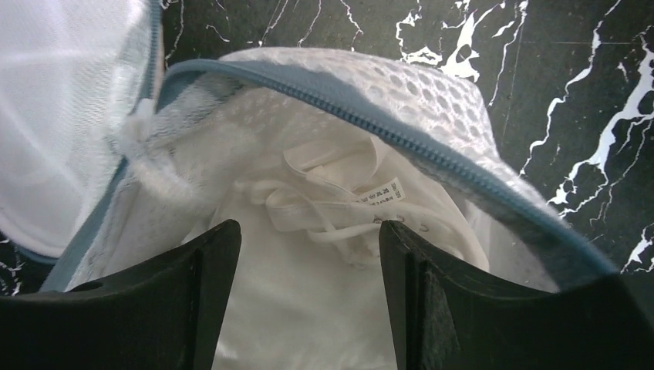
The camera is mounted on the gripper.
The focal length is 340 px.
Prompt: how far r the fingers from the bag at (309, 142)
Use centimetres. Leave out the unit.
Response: 4

